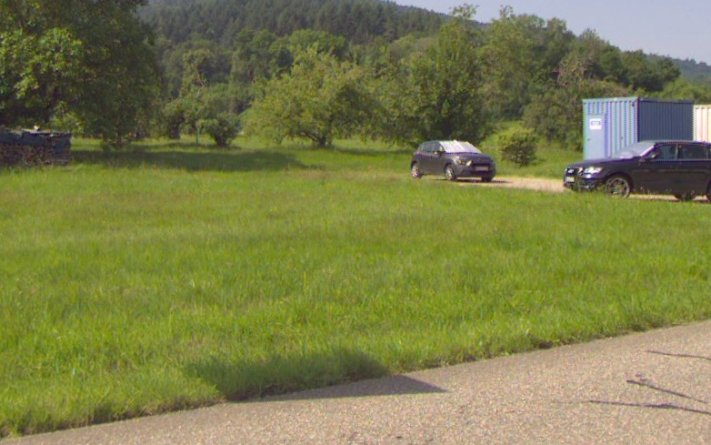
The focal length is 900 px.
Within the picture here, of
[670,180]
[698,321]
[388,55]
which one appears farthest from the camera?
[388,55]

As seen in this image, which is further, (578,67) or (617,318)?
(578,67)

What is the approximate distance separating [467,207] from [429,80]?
39.6 metres

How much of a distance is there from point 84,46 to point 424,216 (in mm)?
31344

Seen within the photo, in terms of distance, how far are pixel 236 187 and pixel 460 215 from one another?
8.27m

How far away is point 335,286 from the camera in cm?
1000

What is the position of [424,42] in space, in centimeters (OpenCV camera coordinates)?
(437, -1130, 5931)

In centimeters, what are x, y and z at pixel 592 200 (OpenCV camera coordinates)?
(502, -52, 2084)

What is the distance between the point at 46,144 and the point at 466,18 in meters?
33.2

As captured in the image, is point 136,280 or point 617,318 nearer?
point 617,318

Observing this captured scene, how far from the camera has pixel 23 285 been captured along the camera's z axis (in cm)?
905

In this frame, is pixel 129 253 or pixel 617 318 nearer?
pixel 617 318

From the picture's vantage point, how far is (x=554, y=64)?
2332 inches

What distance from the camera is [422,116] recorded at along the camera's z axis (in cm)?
5759

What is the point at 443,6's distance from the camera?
61.6m

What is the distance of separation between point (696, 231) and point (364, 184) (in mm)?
11589

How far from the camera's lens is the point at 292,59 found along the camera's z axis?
168 ft

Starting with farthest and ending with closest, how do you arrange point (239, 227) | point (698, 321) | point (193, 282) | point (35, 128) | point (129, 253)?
point (35, 128)
point (239, 227)
point (129, 253)
point (193, 282)
point (698, 321)

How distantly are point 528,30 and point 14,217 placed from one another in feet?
163

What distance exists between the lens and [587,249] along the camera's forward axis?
1309cm

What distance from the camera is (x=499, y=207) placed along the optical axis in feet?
62.4

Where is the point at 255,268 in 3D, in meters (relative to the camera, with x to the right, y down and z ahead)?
(-1.20, 0.53, 10.68)

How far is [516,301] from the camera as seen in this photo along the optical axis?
1066 centimetres
